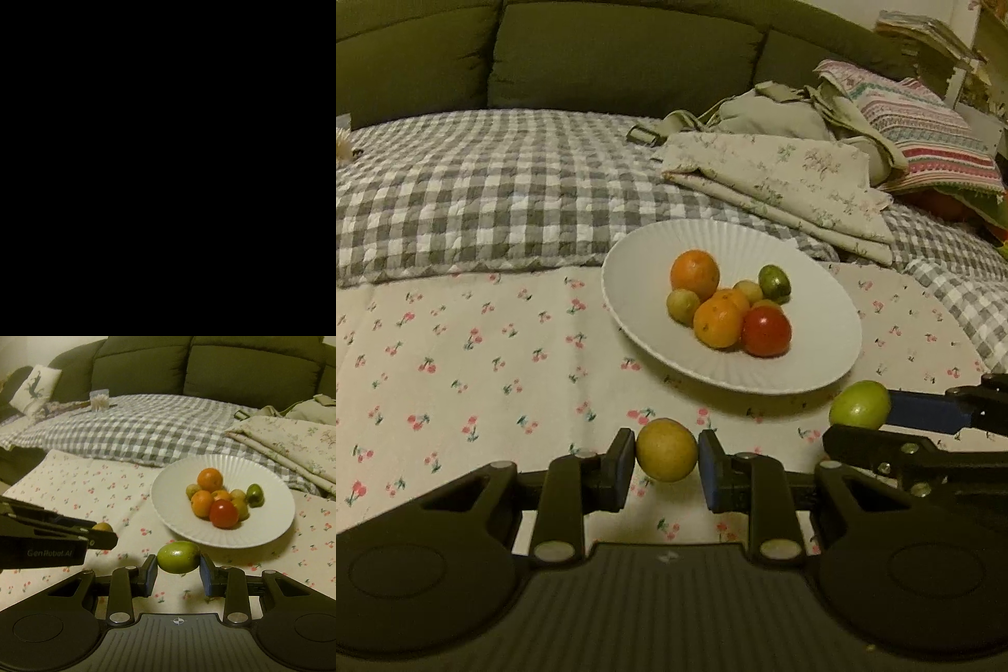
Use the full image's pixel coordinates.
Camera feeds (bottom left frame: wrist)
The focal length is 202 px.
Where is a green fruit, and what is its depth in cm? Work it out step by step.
Location: (178, 557)
Opposite edges: (178, 541), (178, 574)
Size in the image = 574 - 541 = 33 px
Actual size ≈ 2.3 cm
Distance = focal length · actual size / size in the image = 202 · 2.3 / 33 = 14.1 cm
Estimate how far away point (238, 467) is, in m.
0.345
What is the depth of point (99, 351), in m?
0.847
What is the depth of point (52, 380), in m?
0.886
